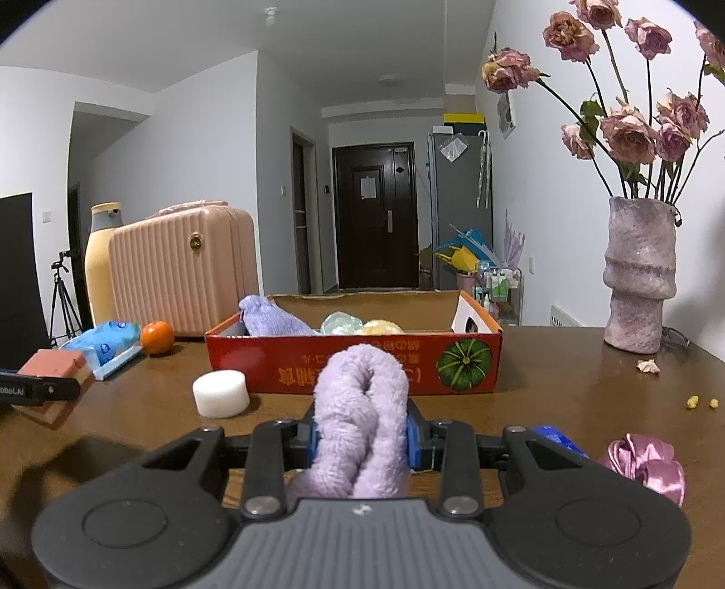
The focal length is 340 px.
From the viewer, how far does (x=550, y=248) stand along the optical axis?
1.392 metres

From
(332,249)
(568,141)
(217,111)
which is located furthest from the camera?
(332,249)

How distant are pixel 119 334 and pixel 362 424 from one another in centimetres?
53.8

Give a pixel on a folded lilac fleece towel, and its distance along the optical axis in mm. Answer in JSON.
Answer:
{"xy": [360, 416], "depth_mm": 108}

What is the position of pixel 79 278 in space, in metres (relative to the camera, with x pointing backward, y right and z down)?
(-3.113, -3.592, -0.609)

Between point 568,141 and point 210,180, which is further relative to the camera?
point 210,180

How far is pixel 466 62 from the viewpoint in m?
2.400

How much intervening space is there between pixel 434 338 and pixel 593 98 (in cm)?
109.0

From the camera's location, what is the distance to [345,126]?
437.1 centimetres

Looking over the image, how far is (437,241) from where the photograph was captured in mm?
2948

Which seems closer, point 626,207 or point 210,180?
point 626,207

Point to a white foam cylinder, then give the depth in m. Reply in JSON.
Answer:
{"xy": [221, 392], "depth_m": 0.321}

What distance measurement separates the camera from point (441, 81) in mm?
3160

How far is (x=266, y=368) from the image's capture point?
365mm

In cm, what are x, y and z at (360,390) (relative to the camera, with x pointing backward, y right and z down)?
(-12.1, -0.1, 2.3)

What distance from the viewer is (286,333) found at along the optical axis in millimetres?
411

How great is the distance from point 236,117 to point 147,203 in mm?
1313

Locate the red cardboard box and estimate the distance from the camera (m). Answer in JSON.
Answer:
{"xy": [283, 364], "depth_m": 0.361}

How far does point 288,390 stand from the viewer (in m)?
0.371

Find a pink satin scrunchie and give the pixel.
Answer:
(643, 461)

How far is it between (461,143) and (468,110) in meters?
0.895
